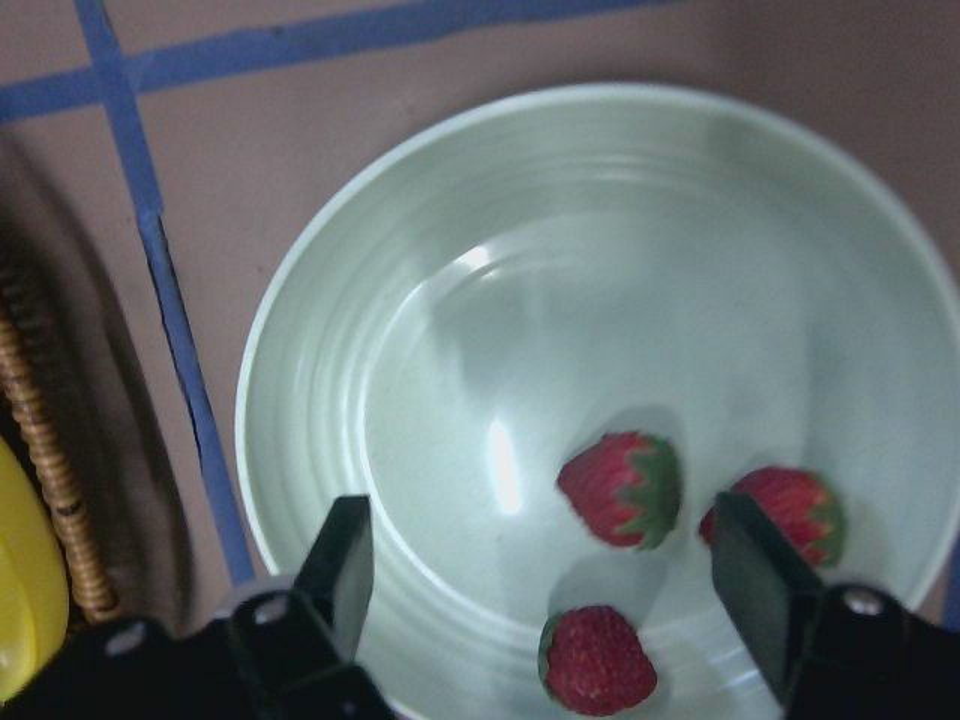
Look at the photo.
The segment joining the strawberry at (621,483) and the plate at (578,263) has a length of 0.06 meters.
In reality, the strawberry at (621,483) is 0.03 meters wide.
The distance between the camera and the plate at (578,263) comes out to 0.19 meters.
